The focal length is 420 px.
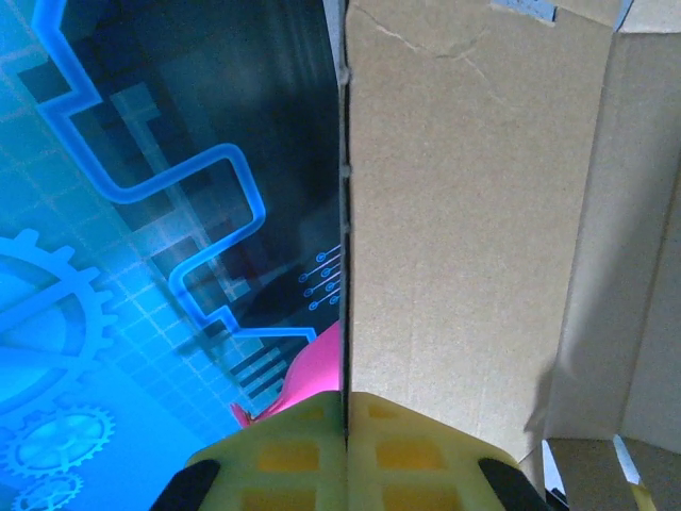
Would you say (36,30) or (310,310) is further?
(310,310)

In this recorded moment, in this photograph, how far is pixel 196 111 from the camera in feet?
1.395

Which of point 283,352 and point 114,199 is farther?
point 283,352

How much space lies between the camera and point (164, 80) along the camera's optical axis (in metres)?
0.392

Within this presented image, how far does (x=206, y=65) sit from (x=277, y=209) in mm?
199

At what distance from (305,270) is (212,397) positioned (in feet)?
0.861

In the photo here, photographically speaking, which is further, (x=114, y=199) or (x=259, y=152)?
(x=259, y=152)

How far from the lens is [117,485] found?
0.652m

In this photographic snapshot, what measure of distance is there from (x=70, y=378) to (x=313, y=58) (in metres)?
0.479

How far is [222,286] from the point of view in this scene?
57.0 centimetres

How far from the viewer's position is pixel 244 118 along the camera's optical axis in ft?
1.509

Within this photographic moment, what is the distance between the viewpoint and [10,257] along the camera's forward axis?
1.294 ft

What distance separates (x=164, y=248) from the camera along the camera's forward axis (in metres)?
0.487

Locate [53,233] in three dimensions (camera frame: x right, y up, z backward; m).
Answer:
(-0.284, 0.026, -0.407)

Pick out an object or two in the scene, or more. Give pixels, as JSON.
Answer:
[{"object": "thin upright panel", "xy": [457, 213]}]

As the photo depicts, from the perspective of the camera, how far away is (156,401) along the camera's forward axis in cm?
60.9

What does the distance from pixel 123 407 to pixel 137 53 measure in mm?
459

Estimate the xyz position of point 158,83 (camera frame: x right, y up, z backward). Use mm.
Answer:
(-174, 167, -390)
